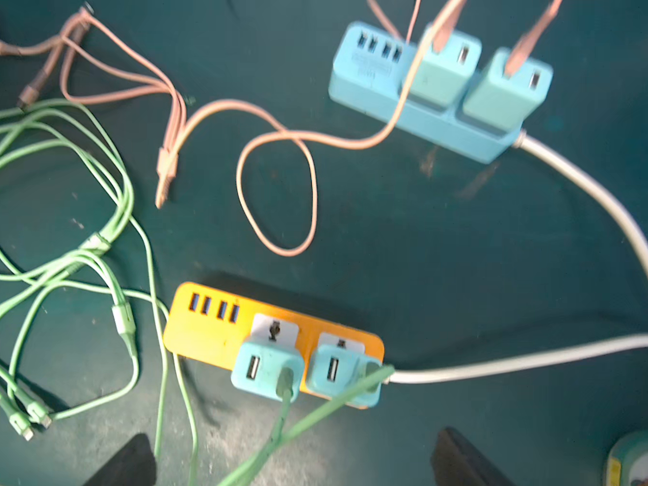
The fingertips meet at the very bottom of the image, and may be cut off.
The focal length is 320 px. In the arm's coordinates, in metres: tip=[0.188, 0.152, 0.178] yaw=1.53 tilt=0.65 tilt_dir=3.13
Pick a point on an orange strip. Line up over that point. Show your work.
Orange strip: at (209, 325)
Going straight down, the gripper lands at: (291, 400)
Error right in the image ≈ -0.061 m
Error up in the image ≈ 0.040 m
Image right, in the arm's axes = (cos(yaw), sin(yaw)) = (cos(1.53), sin(1.53)) = (0.041, 0.999)
Image up, in the arm's axes = (-sin(yaw), cos(yaw)) = (-0.999, 0.041)
Move = error right × image right + error up × image up = -0.061 × (0.041, 0.999) + 0.040 × (-0.999, 0.041) = (-0.042, -0.059) m
Target = tip + move = (0.188, 0.152) + (-0.042, -0.059) = (0.146, 0.093) m
Length of the move = √((-0.042)² + (-0.059)²) = 0.072 m
Lined up before the move (within 0.02 m)? 0.072 ≥ 0.02, so no
